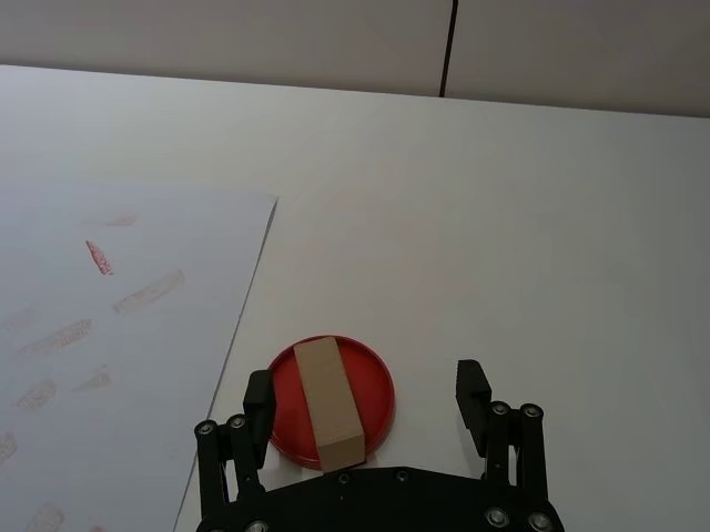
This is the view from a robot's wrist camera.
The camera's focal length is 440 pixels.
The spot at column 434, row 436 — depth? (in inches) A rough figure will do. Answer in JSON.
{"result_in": 8}
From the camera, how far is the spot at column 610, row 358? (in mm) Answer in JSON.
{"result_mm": 242}
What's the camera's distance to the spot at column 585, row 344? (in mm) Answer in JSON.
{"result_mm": 248}
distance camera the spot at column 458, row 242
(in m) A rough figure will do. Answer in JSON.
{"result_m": 0.29}
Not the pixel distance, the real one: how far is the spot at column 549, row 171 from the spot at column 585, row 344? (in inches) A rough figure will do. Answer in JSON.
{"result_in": 6}
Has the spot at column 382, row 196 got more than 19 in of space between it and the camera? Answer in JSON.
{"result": false}
